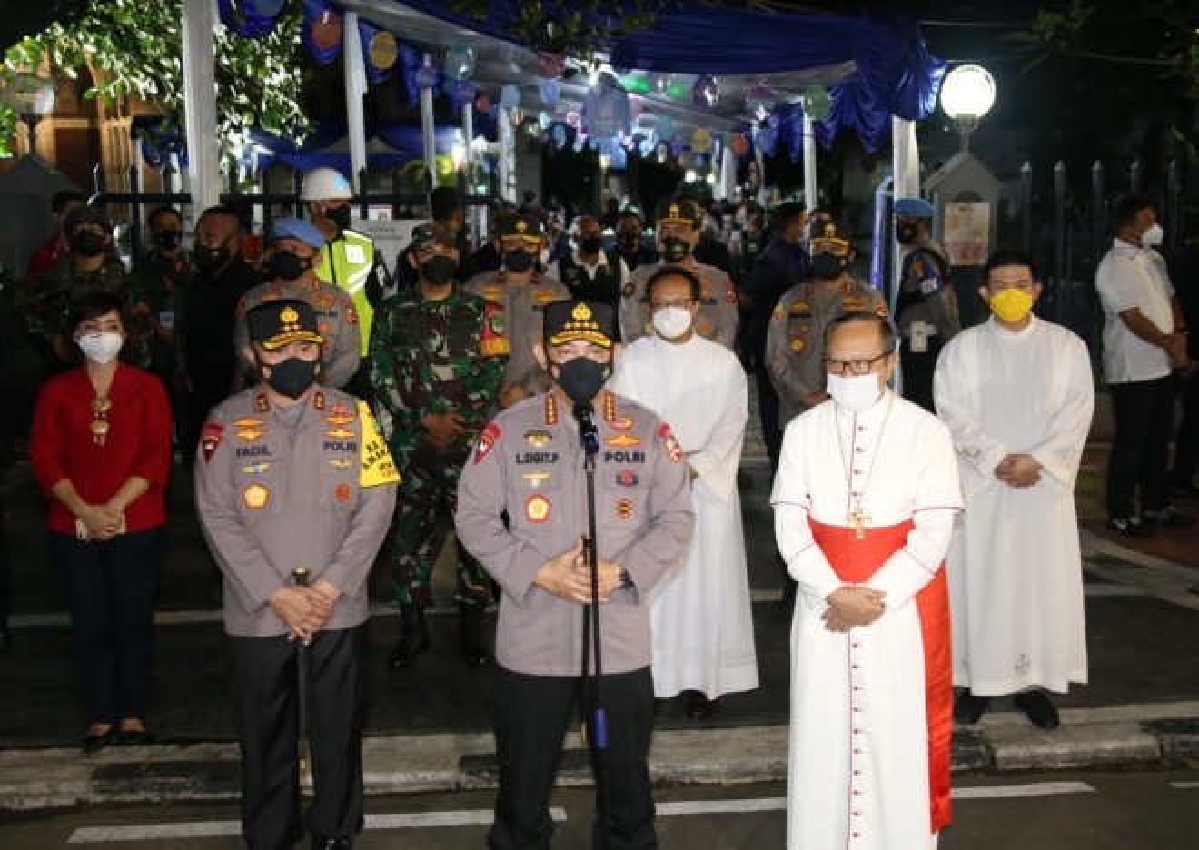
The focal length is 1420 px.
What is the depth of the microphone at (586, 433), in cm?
450.8
